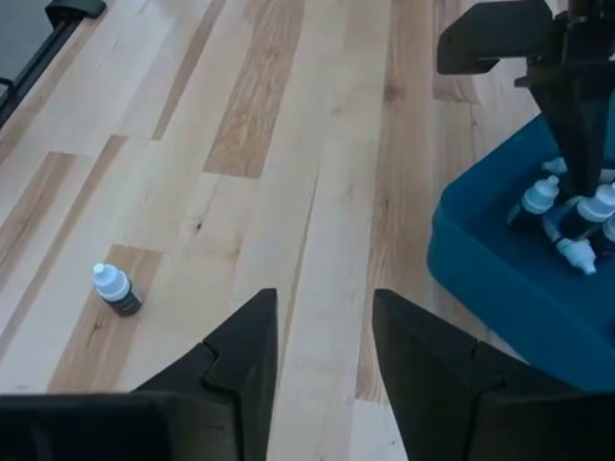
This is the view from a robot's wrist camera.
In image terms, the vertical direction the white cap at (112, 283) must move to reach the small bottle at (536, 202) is up.
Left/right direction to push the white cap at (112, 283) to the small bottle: right.
